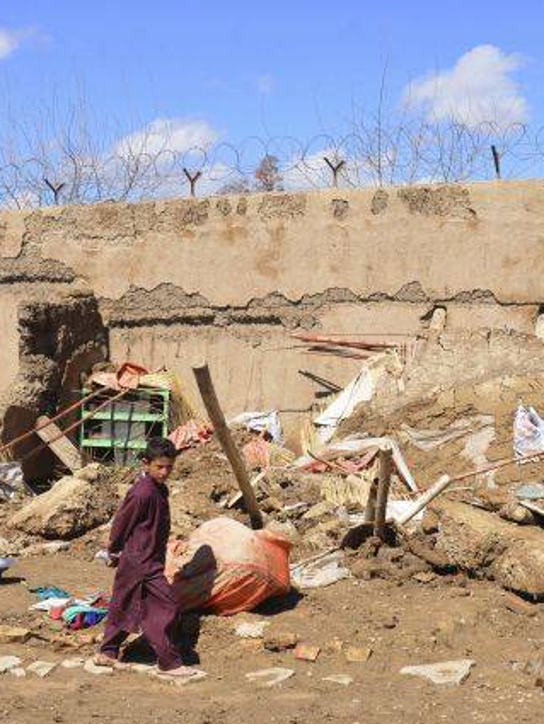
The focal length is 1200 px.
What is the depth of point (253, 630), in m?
6.840
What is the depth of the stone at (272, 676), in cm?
628.5
